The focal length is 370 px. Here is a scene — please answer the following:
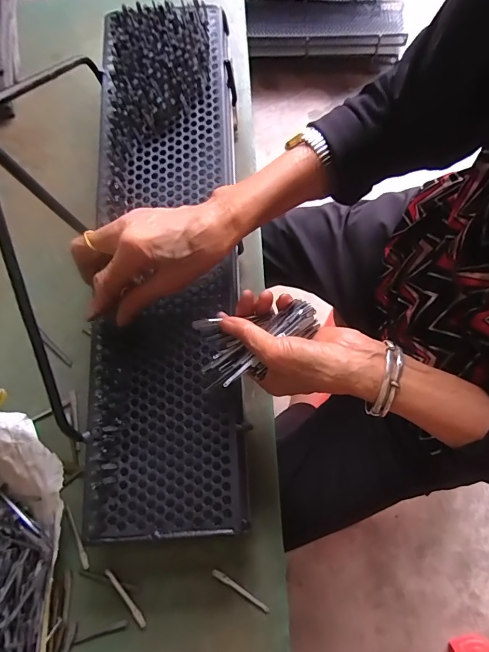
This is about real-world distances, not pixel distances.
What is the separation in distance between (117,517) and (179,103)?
43.8 cm

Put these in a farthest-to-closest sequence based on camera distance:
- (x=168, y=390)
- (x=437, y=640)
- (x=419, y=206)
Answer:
(x=437, y=640), (x=419, y=206), (x=168, y=390)

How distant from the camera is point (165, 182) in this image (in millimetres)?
431

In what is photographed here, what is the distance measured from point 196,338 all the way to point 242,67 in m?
0.411

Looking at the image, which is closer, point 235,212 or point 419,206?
point 235,212

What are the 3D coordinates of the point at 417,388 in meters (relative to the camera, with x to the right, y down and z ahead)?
(0.134, 0.049, 0.266)

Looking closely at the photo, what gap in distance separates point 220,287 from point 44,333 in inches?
9.16

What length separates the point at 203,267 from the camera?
1.097 feet

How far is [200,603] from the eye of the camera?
372 millimetres

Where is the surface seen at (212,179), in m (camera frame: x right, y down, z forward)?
(-0.030, -0.154, 0.422)

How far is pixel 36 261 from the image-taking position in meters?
0.496

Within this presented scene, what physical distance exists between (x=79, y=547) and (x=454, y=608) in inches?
35.46

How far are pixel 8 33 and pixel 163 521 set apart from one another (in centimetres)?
66.9

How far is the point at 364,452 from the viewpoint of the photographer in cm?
42.2

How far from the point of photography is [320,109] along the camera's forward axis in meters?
1.221

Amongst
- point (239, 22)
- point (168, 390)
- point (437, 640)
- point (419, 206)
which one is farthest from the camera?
point (437, 640)

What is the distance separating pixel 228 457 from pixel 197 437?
0.035m

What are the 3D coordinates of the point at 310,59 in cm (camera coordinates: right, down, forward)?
(22.0, -83.0, 121.7)

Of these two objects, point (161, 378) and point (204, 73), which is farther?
point (204, 73)

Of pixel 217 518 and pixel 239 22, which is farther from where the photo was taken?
pixel 239 22

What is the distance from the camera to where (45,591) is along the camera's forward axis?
377 millimetres

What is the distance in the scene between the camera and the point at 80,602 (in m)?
0.389

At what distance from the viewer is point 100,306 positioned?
34.2 cm
